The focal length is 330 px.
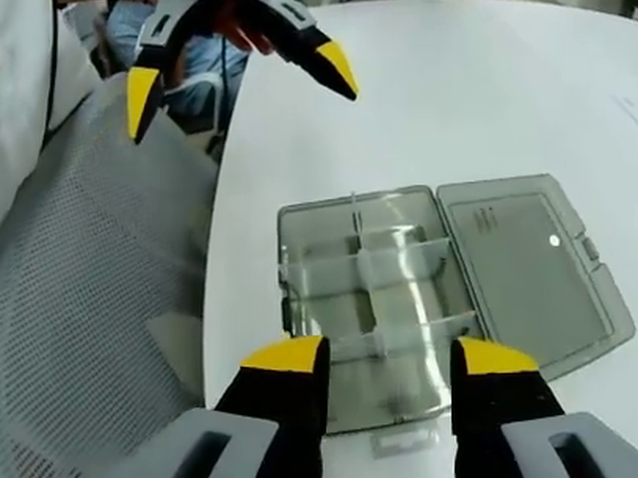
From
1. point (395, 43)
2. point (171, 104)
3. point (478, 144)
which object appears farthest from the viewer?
point (171, 104)

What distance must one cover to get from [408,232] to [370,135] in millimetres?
132

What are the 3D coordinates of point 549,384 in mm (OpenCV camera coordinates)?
(152, 111, 176)

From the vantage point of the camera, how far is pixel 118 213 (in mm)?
246

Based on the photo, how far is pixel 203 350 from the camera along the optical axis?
0.263 m

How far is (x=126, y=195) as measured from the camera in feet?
0.836

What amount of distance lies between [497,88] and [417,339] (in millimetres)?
353

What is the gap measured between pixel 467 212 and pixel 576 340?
12.8 centimetres

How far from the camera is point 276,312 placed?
9.83 inches

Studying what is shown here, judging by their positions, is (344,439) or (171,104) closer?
(344,439)

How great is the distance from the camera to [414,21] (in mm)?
515

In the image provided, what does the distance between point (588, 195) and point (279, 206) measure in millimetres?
307

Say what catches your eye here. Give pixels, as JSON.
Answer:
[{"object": "mesh chair", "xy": [93, 328]}, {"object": "box", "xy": [298, 264]}]

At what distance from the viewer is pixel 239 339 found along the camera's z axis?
24.2 cm

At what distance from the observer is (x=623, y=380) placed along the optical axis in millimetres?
155

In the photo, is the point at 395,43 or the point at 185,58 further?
the point at 185,58

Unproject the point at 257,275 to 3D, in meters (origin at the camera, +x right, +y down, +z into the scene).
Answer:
(-0.051, 0.030, 0.270)

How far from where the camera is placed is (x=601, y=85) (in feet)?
1.116
